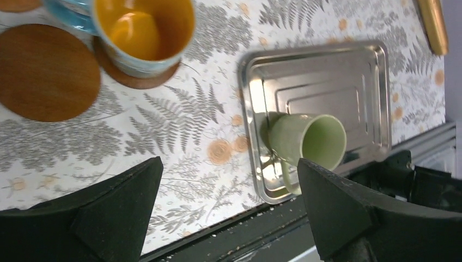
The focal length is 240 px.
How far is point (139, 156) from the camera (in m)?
0.325
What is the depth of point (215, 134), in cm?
36.6
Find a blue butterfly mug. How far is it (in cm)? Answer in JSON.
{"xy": [145, 28], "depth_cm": 29.4}
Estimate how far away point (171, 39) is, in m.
0.285
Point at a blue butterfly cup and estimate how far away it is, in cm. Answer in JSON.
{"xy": [74, 12], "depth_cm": 24.3}
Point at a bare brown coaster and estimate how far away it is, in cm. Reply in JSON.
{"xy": [48, 63], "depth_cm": 26.5}
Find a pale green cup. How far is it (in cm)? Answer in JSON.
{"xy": [296, 128], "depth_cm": 33.8}
